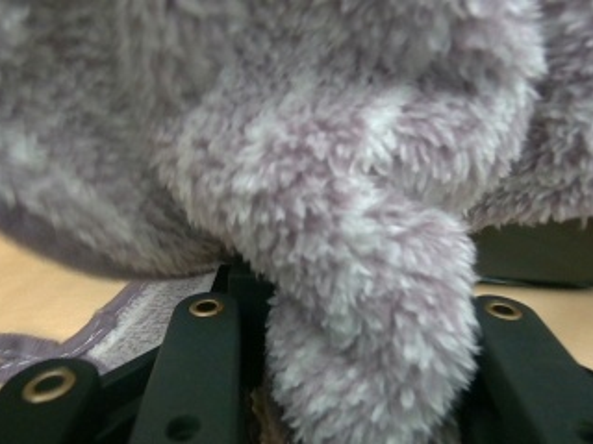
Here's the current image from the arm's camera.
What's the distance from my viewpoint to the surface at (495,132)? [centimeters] From where the picture was taken, the surface at (495,132) is about 6.9 cm away.
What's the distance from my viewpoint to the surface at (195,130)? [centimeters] From where the picture was taken, the surface at (195,130) is about 6.8 cm away.
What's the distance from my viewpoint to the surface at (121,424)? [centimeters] From where the picture was taken, the surface at (121,424) is about 6.3 cm away.
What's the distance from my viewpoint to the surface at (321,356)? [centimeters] From where the picture was taken, the surface at (321,356) is about 6.7 cm away.
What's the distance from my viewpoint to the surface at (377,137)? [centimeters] From where the picture was taken, the surface at (377,137) is about 6.6 cm away.
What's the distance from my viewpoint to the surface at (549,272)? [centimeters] From where the picture was taken, the surface at (549,272) is about 13.2 cm away.
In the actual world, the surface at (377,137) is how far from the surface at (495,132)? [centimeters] The Euclidean distance from the surface at (377,137) to the surface at (495,132) measures 2.1 cm.
